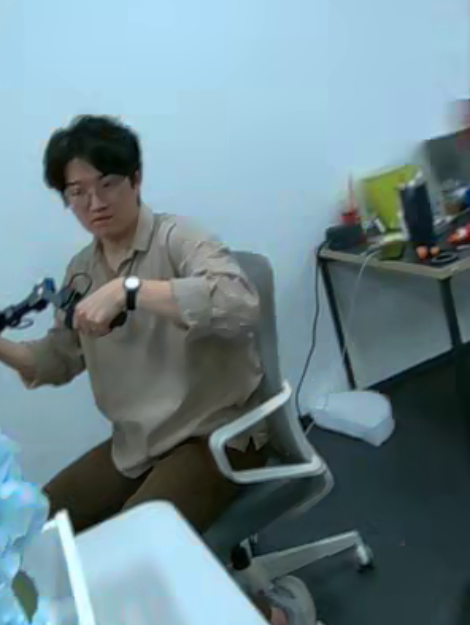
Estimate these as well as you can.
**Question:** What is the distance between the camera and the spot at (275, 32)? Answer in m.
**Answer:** Estimated at 2.262 meters.

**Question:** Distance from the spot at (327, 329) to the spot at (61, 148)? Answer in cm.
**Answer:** About 162.5 centimeters, straight-line.

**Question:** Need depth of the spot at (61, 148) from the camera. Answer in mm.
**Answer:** About 1193 millimeters from the camera.

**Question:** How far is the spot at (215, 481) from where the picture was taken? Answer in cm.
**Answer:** 126.3 centimeters, roughly.

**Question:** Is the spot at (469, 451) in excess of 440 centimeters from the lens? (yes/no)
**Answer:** no

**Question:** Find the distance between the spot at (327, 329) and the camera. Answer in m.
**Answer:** Estimated at 2.598 meters.

